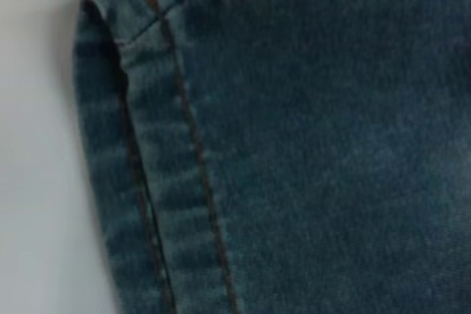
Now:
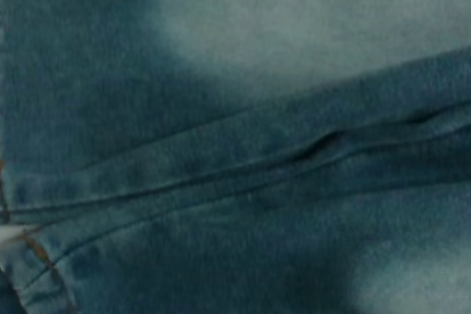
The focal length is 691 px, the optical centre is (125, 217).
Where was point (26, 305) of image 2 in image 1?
[127, 66]
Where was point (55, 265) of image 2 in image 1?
[166, 15]
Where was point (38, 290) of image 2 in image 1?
[144, 46]
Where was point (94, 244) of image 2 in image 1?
out of view
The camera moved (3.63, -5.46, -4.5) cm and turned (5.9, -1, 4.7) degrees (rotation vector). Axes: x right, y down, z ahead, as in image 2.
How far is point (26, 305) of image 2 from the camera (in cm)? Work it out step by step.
In image 1: (127, 66)
Lens distortion: small
Without the rotation = (127, 66) rotated by (-5.9, 1, -4.7) degrees = (130, 139)
Parallax in y = 139 - 305 = -166 px
Pixels from centre = 139 - 217 = -78 px
Depth = (focal length × move down - pixels from centre × move ahead) / parallax = (691 × (-5.46) - (-78) × (-4.5)) / (-166) = (-3772.86 - 351) / (-166) = -4123.86 / (-166) = 24.8 cm
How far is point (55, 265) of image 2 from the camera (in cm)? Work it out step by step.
In image 1: (166, 15)
Lens distortion: small
Without the rotation = (166, 15) rotated by (-5.9, 1, -4.7) degrees = (164, 87)
Parallax in y = 87 - 265 = -178 px
Pixels from centre = 87 - 217 = -130 px
Depth = (focal length × move down - pixels from centre × move ahead) / parallax = (691 × (-5.46) - (-130) × (-4.5)) / (-178) = (-3772.86 - 585) / (-178) = -4357.86 / (-178) = 24.5 cm
